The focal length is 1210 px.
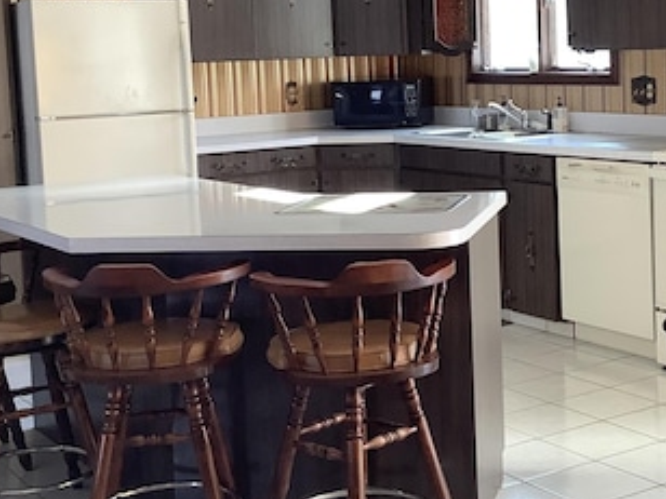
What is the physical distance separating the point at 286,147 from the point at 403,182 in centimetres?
65

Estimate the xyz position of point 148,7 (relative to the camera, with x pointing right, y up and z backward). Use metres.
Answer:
(-0.88, 1.16, -5.87)

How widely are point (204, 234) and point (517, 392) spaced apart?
6.53 ft

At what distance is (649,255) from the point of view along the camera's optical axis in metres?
4.94

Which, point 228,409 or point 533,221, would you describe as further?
point 533,221

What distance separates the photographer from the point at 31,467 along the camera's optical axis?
168 inches

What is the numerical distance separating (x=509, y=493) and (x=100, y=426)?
50.8 inches

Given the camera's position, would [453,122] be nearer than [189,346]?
No

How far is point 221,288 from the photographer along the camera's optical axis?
137 inches

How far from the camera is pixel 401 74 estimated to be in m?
7.32

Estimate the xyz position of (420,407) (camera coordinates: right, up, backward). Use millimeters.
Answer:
(236, -420, -3276)

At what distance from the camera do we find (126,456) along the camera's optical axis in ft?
12.5

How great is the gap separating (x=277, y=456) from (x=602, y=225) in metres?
2.30

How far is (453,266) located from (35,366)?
213 cm

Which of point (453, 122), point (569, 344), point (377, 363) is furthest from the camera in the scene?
point (453, 122)

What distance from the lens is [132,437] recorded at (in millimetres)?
3462

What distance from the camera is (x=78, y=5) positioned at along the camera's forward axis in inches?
226

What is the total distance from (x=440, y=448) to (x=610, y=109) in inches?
117

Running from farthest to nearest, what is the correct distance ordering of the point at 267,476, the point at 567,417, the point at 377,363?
the point at 567,417
the point at 267,476
the point at 377,363

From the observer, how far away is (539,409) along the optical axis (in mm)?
4555

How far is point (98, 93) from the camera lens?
5.80 m

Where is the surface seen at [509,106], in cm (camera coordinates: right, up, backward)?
(92, 75, -630)
